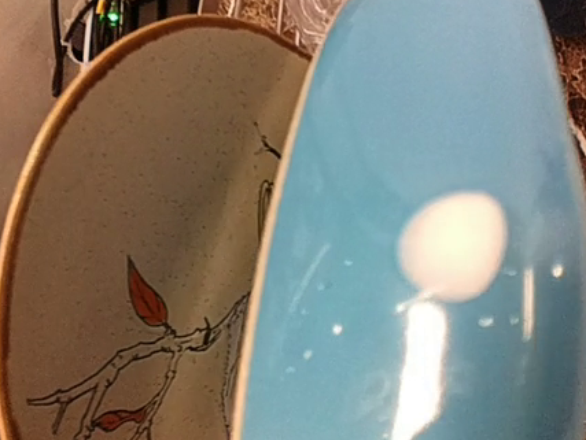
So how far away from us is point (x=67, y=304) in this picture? 9.9 centimetres
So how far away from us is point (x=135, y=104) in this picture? 11.0 centimetres
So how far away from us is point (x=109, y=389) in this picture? 11.3 centimetres
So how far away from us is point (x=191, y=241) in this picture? 14.2 centimetres
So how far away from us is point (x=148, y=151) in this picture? 11.9 centimetres
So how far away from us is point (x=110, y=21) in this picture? 36.3 centimetres
